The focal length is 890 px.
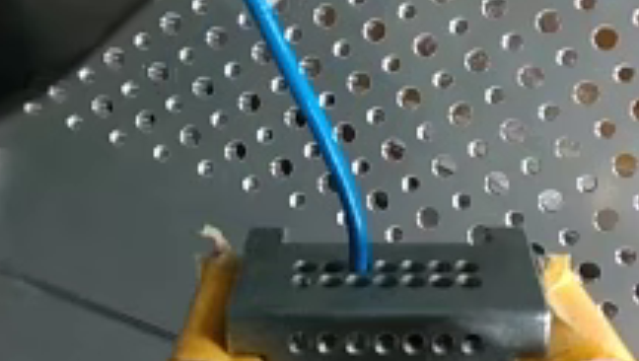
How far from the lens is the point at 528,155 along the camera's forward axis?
1.027ft

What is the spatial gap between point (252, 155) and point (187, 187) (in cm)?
3.1

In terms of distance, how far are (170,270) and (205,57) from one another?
0.086 m

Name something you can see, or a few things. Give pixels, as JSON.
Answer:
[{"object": "thin blue cable", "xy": [312, 102]}]

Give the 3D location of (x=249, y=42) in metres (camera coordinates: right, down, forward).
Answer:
(-0.027, -0.053, 0.342)

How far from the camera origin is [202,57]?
349 mm

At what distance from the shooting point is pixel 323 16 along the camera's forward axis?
33.7 cm

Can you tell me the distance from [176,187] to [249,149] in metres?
0.035

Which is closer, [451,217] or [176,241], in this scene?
[451,217]

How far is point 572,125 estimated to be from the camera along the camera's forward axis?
308 mm

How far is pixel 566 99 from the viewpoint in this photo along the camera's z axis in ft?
1.010

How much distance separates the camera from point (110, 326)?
369 millimetres

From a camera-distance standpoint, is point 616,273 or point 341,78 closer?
point 616,273

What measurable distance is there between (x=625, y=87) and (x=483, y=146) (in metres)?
0.053

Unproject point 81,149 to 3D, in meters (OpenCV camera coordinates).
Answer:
(-0.096, -0.013, 0.368)

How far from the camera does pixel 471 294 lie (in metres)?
0.113

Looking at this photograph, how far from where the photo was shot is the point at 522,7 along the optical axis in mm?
310
